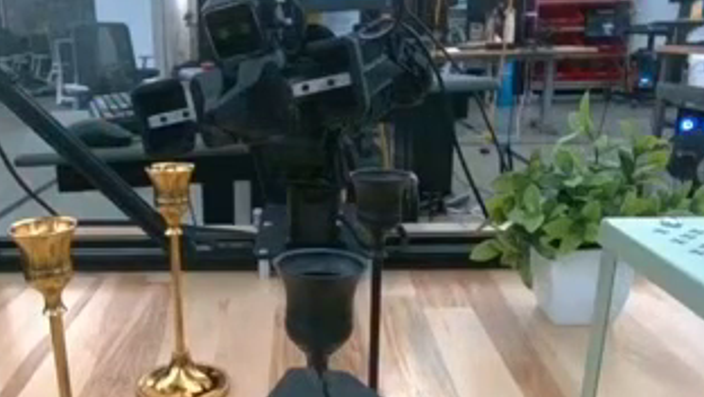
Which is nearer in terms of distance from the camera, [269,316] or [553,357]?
[553,357]

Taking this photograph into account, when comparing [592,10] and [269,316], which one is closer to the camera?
[269,316]

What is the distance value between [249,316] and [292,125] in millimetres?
185

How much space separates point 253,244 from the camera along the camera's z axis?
2.581 feet

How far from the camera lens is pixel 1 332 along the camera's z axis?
0.591 meters

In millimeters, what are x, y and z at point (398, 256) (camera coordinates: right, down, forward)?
(46, 62, 786)

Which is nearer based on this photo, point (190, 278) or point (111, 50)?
point (190, 278)

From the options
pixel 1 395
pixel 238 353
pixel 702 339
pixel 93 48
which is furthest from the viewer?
pixel 93 48

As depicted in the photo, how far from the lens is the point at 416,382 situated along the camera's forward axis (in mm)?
527

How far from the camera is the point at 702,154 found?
3.800 meters

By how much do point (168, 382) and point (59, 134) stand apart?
338mm

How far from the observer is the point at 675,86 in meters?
4.372

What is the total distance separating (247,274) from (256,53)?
0.864ft

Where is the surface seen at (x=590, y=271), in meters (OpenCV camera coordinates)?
(0.186, 0.060, 0.612)

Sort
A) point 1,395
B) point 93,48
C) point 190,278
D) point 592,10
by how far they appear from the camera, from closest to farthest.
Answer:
1. point 1,395
2. point 190,278
3. point 93,48
4. point 592,10

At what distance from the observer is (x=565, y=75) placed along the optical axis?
466.9 centimetres

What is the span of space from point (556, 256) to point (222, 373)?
279 millimetres

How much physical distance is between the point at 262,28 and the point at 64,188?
396 millimetres

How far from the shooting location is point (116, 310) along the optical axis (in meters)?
0.651

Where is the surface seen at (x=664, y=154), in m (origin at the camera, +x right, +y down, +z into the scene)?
(0.244, -0.032, 0.628)

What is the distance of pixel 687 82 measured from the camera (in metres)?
4.456

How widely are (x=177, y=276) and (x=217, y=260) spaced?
27.4 cm

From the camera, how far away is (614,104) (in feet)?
15.288
